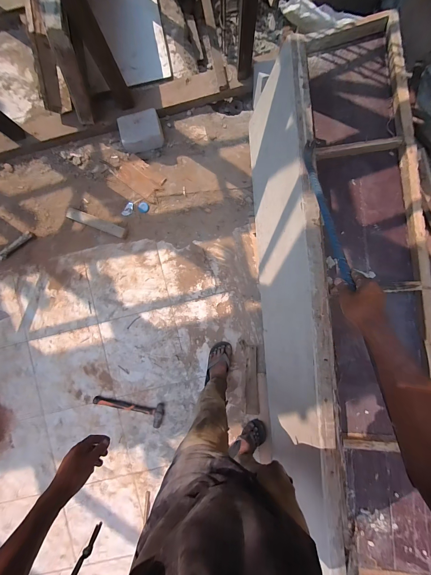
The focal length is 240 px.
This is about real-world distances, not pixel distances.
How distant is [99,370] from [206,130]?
1362 mm

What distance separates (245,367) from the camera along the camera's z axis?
1211 mm

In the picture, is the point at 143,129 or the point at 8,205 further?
the point at 8,205

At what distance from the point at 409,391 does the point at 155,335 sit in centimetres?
108.9

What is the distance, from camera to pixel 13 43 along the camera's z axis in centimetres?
127.9

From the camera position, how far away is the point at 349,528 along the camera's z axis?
101.6cm

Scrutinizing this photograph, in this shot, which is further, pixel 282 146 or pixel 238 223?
pixel 238 223

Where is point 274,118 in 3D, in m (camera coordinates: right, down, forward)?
(0.213, -0.615, 0.871)

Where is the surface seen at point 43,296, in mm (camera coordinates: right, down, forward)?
(-914, 49, 1276)

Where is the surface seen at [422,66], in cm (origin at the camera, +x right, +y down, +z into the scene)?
(91.2, -97.1, 105.5)

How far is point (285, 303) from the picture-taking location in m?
0.902

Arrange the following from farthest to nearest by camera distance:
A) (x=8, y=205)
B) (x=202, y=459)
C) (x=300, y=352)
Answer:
(x=8, y=205)
(x=300, y=352)
(x=202, y=459)

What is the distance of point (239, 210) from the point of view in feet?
4.029

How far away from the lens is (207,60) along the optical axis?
4.488 feet

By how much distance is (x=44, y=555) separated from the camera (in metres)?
1.172

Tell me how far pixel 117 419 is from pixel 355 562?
4.009 feet

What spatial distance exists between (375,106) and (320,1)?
0.588 meters

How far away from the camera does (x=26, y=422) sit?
1217 mm

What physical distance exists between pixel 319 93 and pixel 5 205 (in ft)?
5.441

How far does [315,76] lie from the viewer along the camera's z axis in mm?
1052

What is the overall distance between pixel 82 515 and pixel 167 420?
2.006 ft

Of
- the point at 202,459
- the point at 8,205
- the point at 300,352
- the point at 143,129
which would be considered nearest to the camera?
the point at 202,459

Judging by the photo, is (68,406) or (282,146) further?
(68,406)
